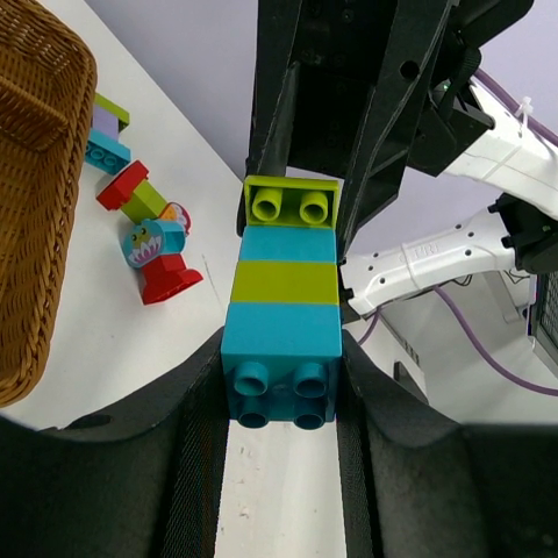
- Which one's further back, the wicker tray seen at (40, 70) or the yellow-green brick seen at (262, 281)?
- the wicker tray
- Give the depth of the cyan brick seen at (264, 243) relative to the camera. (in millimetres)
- 149 millimetres
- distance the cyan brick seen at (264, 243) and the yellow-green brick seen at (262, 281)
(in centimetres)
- 1.8 centimetres
